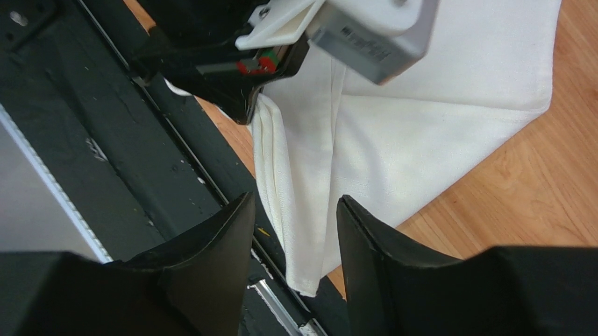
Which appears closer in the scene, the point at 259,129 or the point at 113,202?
the point at 259,129

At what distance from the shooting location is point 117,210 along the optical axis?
279 mm

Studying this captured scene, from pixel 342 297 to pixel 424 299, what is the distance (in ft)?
0.77

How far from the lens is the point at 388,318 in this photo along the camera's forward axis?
6.5cm

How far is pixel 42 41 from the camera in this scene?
28.3 centimetres

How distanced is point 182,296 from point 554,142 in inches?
11.67

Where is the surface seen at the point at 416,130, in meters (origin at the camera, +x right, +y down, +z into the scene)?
(0.101, -0.031, 0.252)

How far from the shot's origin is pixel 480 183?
9.75 inches

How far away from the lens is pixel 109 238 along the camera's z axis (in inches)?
11.06

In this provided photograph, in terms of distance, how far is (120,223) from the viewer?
0.916 ft

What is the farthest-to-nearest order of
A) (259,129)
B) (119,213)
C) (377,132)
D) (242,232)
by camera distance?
(119,213), (377,132), (259,129), (242,232)

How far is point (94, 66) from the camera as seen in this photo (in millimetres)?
280

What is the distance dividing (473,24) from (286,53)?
0.19 meters

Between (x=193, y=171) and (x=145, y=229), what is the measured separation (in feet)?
0.23

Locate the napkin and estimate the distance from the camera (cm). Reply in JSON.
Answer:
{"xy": [393, 126], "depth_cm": 25.3}

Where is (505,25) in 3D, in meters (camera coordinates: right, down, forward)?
(0.170, -0.114, 0.240)

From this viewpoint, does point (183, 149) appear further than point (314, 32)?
Yes

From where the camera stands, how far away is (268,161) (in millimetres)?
225
